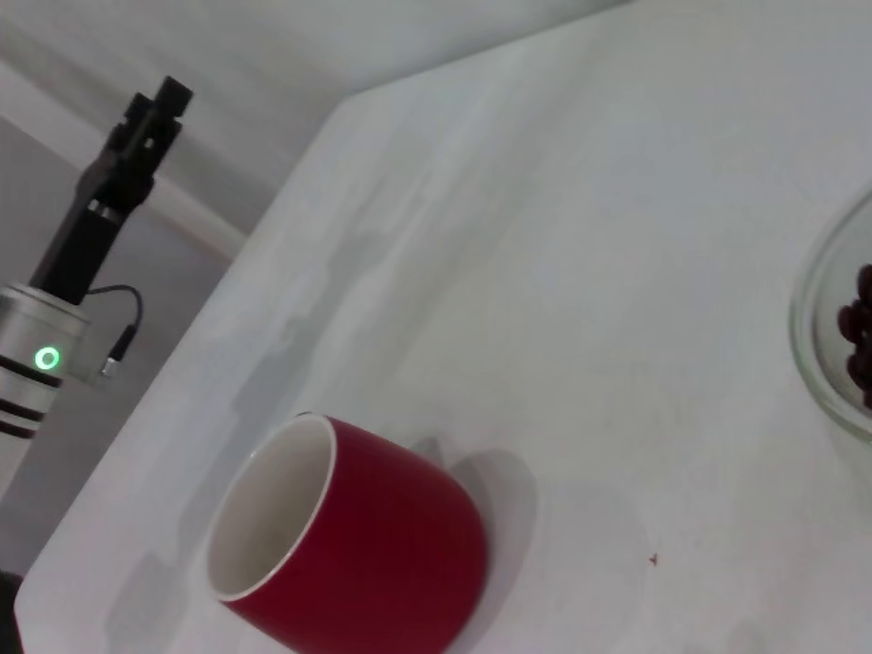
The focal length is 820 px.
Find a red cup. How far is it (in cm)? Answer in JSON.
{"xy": [349, 548], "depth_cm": 28.6}
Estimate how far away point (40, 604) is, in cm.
68.4
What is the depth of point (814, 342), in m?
0.192
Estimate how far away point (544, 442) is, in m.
0.339
